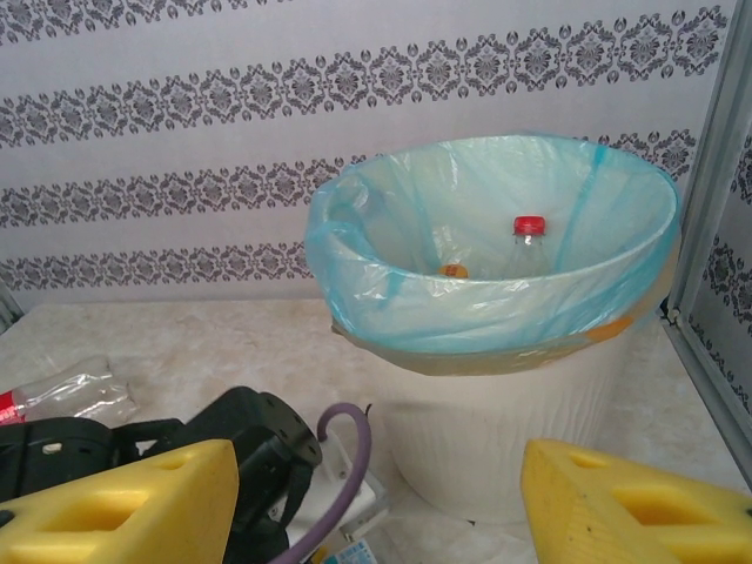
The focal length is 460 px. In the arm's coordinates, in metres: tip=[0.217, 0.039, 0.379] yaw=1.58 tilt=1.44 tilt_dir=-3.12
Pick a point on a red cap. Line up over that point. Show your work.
Red cap: pixel (525, 223)
Where the gripper would land: below the image
Offset right in the image ~ 0.134 m
Offset up in the image ~ 0.364 m
Image right, in the arm's axes = (cos(yaw), sin(yaw)) = (cos(1.58), sin(1.58)) = (-0.009, 1.000)
Image up, in the arm's axes = (-sin(yaw), cos(yaw)) = (-1.000, -0.009)
Move = offset right * image right + offset up * image up = 0.134 * (-0.009, 1.000) + 0.364 * (-1.000, -0.009) = (-0.365, 0.131) m
Target = tip + move = (0.217, 0.039) + (-0.365, 0.131) = (-0.148, 0.170) m
Distance to move = sqrt((-0.365)**2 + 0.131**2) = 0.388 m
Lined up already (within 0.02 m)? 0.388 >= 0.02, so no
